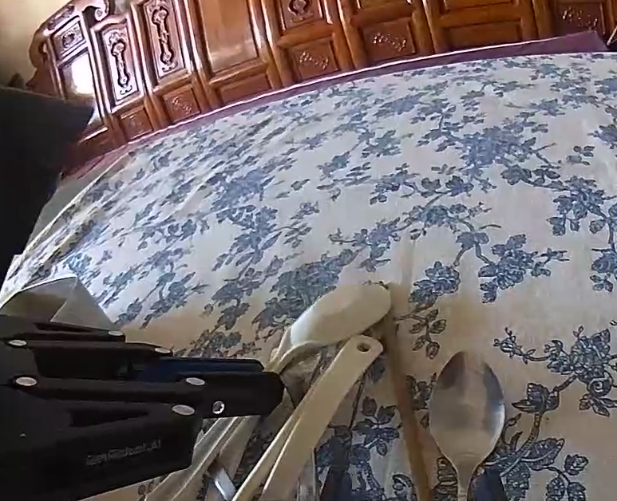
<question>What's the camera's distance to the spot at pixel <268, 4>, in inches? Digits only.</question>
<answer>52.2</answer>
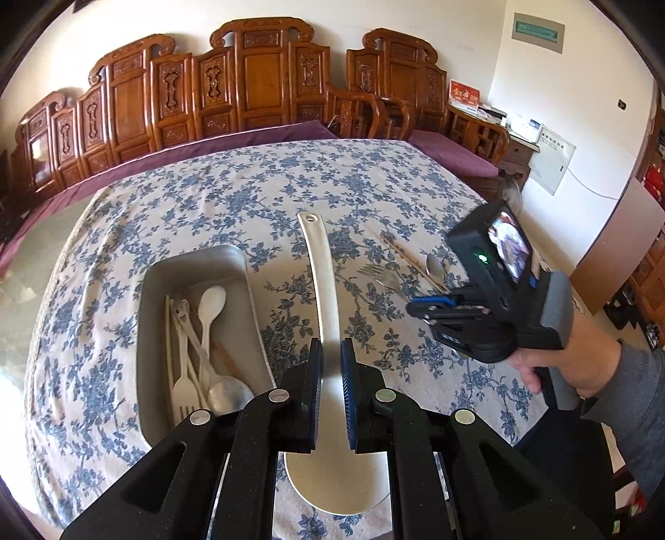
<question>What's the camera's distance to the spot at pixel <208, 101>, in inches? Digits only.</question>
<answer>35.8</answer>
